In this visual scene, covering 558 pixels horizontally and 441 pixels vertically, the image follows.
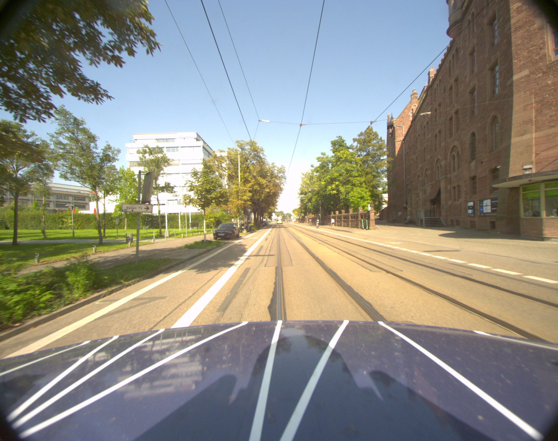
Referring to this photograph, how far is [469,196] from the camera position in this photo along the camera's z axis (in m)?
17.7

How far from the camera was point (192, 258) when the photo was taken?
9.27m

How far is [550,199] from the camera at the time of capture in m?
9.01

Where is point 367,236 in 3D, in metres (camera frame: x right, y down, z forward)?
(8.08, 1.28, 18.08)

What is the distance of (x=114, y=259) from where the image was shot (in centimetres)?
918

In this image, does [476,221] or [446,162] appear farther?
[446,162]

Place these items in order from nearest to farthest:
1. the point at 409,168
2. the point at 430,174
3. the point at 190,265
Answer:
the point at 190,265, the point at 430,174, the point at 409,168

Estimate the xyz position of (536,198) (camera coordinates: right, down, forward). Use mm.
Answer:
(12547, -1187, 9596)

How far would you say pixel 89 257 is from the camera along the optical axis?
9.36 m

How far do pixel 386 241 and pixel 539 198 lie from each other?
713 cm

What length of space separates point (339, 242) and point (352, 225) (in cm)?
1660

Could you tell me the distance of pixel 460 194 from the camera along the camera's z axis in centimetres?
1983

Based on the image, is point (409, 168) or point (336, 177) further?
point (409, 168)

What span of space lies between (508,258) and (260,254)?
989 centimetres

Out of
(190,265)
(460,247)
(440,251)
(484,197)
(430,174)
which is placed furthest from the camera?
(430,174)

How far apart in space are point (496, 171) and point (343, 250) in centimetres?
1432

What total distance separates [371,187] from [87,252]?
139 feet

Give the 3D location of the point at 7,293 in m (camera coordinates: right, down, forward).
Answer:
(-4.63, 1.21, 3.33)

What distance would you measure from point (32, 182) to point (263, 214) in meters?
51.1

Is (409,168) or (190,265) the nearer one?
(190,265)

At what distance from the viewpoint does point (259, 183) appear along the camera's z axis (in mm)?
30554

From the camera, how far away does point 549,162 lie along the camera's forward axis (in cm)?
1112

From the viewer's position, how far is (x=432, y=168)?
89.4 ft
